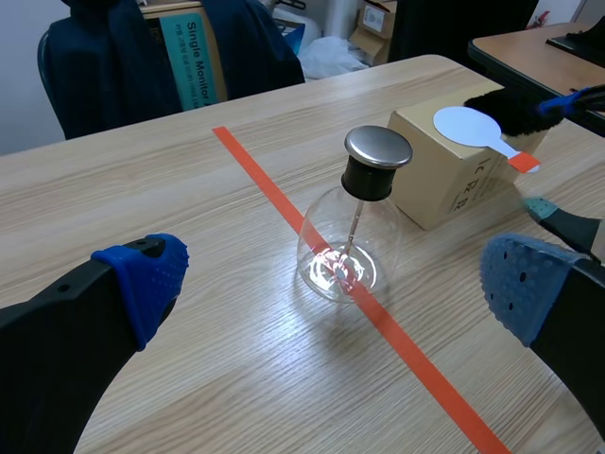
> Depth reading at the flask at pixel (354, 236) (centimeters)?
30.7 cm
> For the spot at (188, 84) and the spot at (198, 334), whose distance to the camera is larger?
the spot at (188, 84)
> How much more distant from the viewpoint is the spot at (164, 283) than the spot at (98, 279) (centimeters)?
2.2 cm
